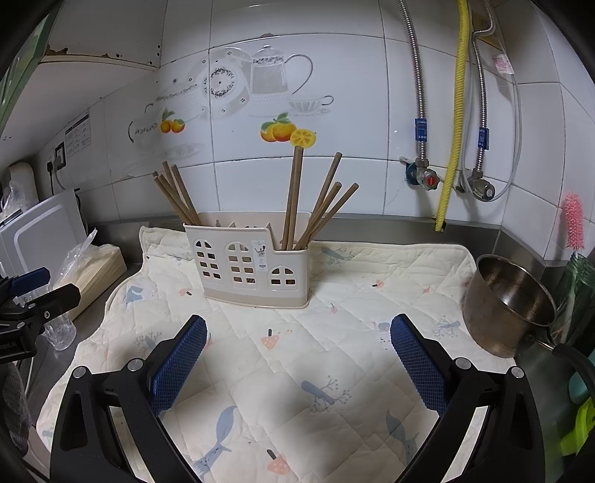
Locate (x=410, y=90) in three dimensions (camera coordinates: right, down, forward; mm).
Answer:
(206, -295, 299)

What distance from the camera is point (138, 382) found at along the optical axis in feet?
0.180

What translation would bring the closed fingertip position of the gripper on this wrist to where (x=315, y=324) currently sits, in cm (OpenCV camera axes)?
(2.7, 7.2, 20.5)

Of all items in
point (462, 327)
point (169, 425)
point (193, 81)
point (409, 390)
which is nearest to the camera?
point (169, 425)

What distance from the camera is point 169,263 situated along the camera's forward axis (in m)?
0.459

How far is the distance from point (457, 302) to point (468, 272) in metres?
0.093

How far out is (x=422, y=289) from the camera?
38.7 cm

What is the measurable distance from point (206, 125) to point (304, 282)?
0.348 m

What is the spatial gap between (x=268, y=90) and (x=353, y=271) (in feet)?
1.231

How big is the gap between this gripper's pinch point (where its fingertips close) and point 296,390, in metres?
0.166

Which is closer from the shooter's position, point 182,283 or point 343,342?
point 343,342

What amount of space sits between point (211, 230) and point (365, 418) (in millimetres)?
317

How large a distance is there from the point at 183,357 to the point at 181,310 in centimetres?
32.4

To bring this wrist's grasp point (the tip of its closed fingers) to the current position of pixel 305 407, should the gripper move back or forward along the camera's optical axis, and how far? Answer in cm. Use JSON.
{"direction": "forward", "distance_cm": 8.7}

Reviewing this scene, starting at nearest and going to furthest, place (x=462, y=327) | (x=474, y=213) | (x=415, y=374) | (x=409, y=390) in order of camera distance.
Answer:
(x=415, y=374) → (x=409, y=390) → (x=462, y=327) → (x=474, y=213)

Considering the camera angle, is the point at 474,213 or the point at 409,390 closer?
the point at 409,390

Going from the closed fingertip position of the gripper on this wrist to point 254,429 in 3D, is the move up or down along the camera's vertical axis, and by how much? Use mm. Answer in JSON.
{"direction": "down", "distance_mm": 154}

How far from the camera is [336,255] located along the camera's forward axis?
0.432m

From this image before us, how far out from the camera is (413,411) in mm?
192

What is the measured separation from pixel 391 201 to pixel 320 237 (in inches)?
6.14

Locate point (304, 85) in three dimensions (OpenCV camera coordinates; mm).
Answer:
(13, -294, 324)

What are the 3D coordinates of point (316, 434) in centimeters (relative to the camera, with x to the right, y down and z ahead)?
(2.0, 19.1, 18.4)

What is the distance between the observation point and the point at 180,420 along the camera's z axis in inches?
7.43

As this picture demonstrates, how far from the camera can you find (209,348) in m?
0.292

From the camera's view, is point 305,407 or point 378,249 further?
point 378,249

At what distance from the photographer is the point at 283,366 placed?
0.269m

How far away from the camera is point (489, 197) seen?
29.3cm
